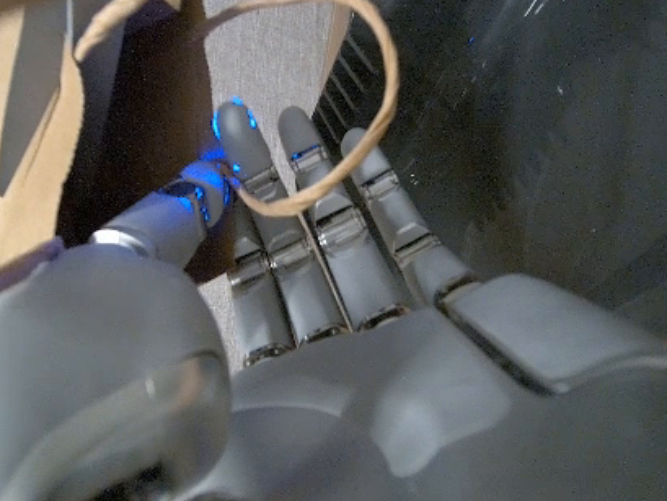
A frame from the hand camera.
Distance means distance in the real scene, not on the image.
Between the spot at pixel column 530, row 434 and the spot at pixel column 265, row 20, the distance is 0.59 metres.
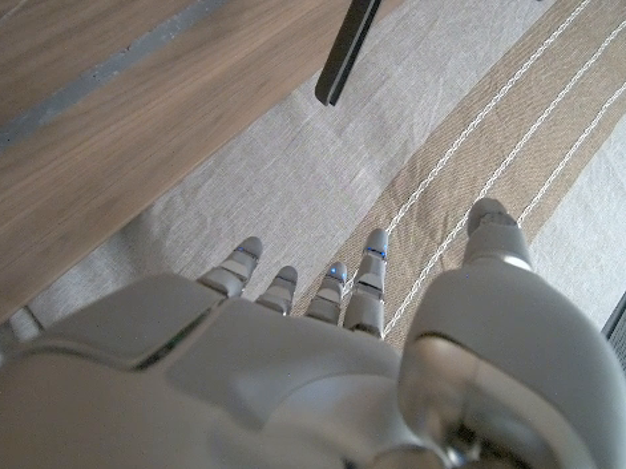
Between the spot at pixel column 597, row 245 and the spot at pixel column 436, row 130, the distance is 0.48 metres.
